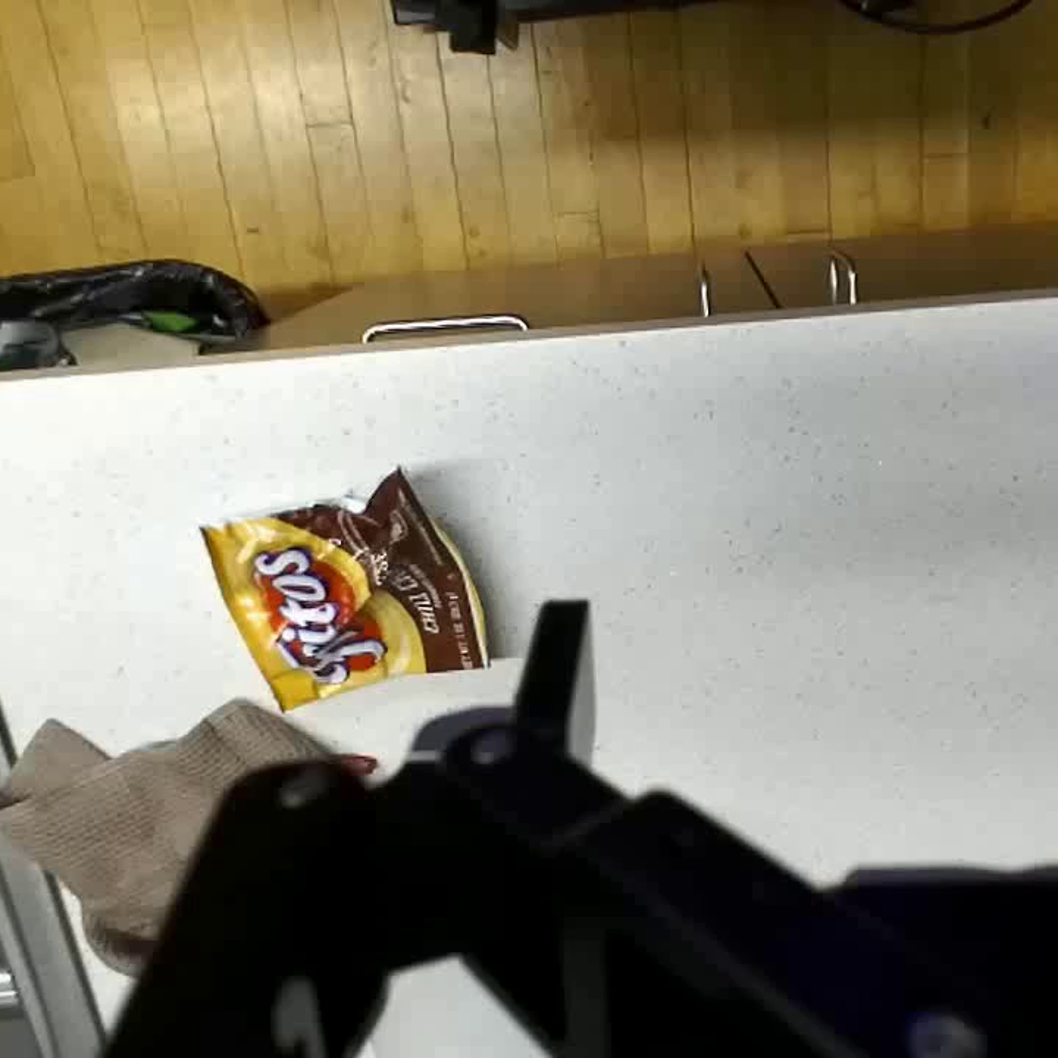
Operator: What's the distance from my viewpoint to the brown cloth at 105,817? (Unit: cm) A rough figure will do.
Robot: 57 cm
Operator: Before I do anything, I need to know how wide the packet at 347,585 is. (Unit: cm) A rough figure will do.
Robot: 12 cm
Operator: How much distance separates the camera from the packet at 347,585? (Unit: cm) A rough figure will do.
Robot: 55 cm
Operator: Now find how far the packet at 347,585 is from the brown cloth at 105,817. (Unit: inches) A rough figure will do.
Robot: 7 in
